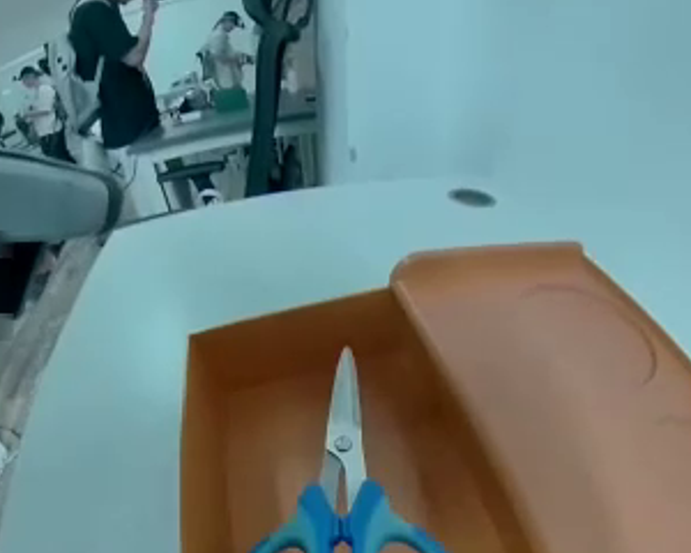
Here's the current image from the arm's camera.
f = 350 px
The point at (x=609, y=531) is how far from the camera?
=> 8.8 cm
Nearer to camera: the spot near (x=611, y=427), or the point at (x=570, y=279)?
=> The spot near (x=611, y=427)
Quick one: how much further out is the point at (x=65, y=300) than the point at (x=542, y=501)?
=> 188.2 cm
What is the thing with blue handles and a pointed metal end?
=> A pair of scissors.
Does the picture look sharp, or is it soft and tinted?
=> It looks rather soft, with a bluish-green tint over much of the scene.
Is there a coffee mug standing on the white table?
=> No, there isn't.
